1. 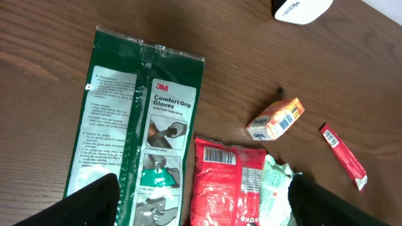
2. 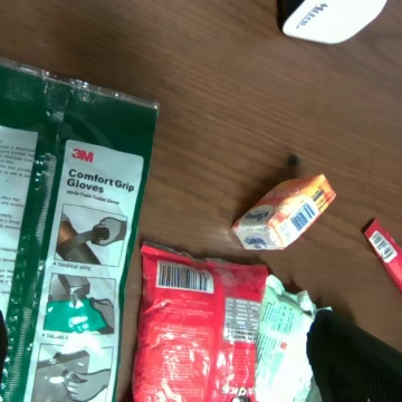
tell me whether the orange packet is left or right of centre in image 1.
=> right
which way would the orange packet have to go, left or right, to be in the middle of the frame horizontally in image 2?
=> left
